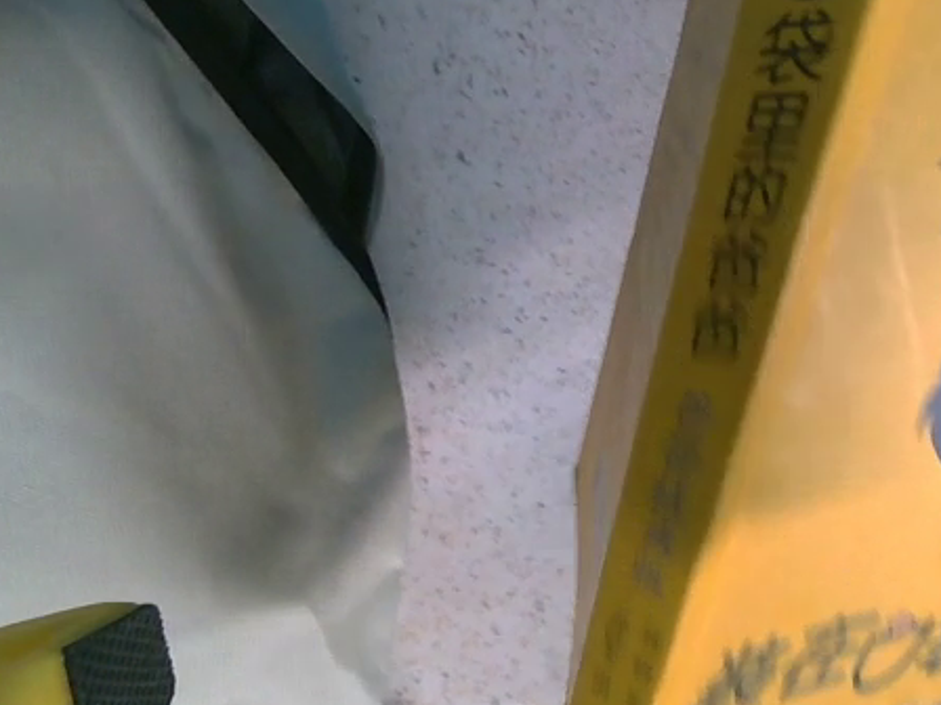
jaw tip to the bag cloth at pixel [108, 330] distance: 112 mm
